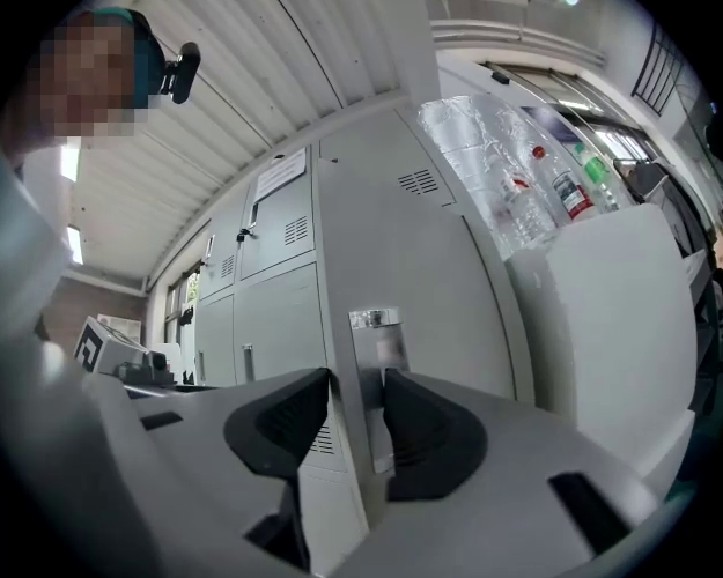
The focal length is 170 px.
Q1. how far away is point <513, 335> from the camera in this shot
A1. 0.206 metres

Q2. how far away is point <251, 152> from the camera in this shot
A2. 1.216 metres

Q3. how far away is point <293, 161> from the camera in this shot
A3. 0.475 metres

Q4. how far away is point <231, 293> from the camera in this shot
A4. 0.440 metres

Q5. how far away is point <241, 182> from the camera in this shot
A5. 1.304 metres

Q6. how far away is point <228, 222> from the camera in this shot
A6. 0.543 metres

